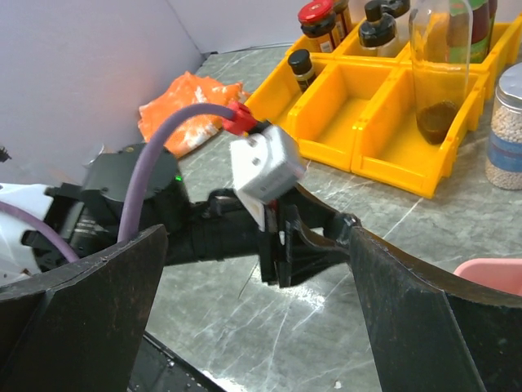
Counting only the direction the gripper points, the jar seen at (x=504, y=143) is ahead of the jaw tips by 18.7 centimetres.
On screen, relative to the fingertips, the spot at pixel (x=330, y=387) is lower.
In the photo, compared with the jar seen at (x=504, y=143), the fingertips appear lower.
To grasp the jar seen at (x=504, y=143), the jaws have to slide right.
